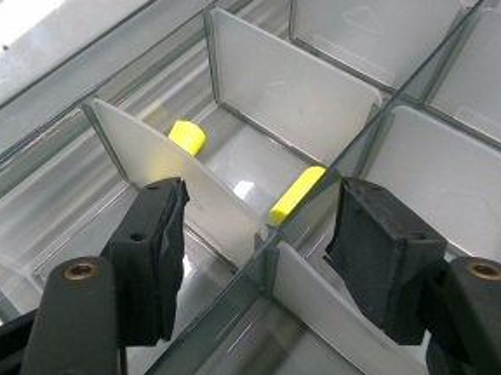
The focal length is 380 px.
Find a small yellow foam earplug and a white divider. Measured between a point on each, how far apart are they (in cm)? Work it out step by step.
Small yellow foam earplug: at (187, 134), depth ~ 13.2 cm
White divider: at (153, 160), depth ~ 10.0 cm
Gap across the image ~ 1.4 cm
Depth gap = 13.2 - 10.0 = 3.2 cm
Straight-line distance = sqrt(gap across the image**2 + depth gap**2) = sqrt(1.4**2 + 3.2**2) = 3.5 cm
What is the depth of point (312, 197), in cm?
8.2
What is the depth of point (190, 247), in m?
0.124
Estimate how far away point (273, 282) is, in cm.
9.6
